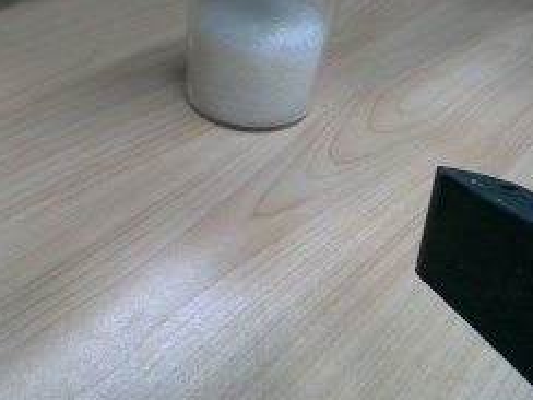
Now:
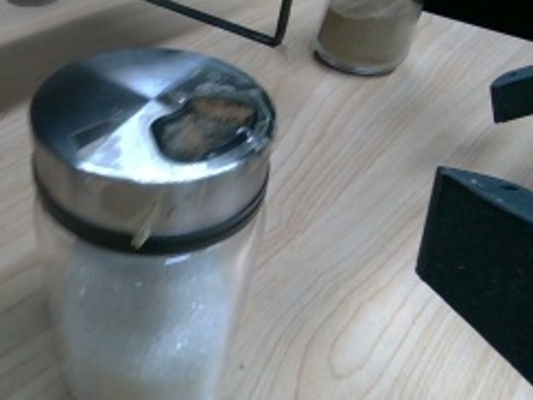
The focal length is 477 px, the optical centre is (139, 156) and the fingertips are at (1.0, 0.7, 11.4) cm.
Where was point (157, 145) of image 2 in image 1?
out of view
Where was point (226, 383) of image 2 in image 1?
[314, 111]
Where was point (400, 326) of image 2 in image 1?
[456, 91]
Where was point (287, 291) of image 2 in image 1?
[360, 71]
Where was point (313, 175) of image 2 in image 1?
[382, 12]
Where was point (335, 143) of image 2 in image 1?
out of view
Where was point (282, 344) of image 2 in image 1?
[357, 96]
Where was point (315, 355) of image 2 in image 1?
[385, 102]
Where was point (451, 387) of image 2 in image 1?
[496, 122]
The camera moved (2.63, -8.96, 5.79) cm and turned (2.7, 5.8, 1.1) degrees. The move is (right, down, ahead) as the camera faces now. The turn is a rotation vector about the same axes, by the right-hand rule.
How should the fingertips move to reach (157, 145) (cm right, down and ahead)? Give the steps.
Match in image 1: out of view, so can't triangulate
Estimated depth ≈ 9.5 cm
Right of the camera = (x − centre x) × depth / focal length = (157 − 139) × 9.5 / 477 = 0.4 cm
Down from the camera = (y − centre y) × depth / focal length = (145 − 156) × 9.5 / 477 = -0.2 cm
From the fingertips = (right, down, depth) − fingertips = (0.4, -0.2, 9.5) − (1.0, 0.7, 11.4) = (-0.6, -0.9, -1.9) cm
Between the fingers? maybe
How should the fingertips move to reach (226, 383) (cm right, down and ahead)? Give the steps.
Match in image 1: (314, 111)
Lens distortion: small
With the camera's turn undone = (314, 111) rotated by (-2.7, -5.8, -1.1) degrees = (260, 132)
Shift in y = 132 − 383 = -251 px
Pixels from centre = 132 − 156 = -24 px
Depth = (focal length × move down − pixels from centre × move ahead) / shift = (477 × (-8.96) − (-24) × 5.79) / (-251) = (-4273.92 − (-138.96)) / (-251) = -4134.96 / (-251) = 16.5 cm
Right of the camera = (x − centre x) × depth / focal length = (226 − 139) × 16.5 / 477 = 3.0 cm
Down from the camera = (y − centre y) × depth / focal length = (383 − 156) × 16.5 / 477 = 7.9 cm
From the fingertips = (right, down, depth) − fingertips = (3.0, 7.9, 16.5) − (1.0, 0.7, 11.4) = (2.0, 7.2, 5.1) cm
Between the fingers? no
